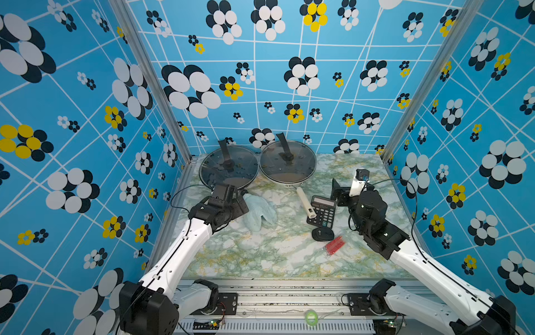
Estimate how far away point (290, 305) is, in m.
0.764
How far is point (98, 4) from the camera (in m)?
0.635
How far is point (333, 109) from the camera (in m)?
1.033
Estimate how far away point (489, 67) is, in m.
0.658
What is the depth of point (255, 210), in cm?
86.2
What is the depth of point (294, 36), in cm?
79.2
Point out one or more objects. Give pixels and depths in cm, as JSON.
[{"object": "green tape roll", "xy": [311, 317], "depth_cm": 73.2}, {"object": "red items in bag", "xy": [335, 246], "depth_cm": 88.4}, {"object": "black computer mouse", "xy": [318, 234], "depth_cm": 89.5}, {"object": "right green circuit board", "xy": [382, 326], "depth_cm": 71.3}]
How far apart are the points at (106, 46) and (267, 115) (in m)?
0.652
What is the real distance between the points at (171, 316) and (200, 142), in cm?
93.0
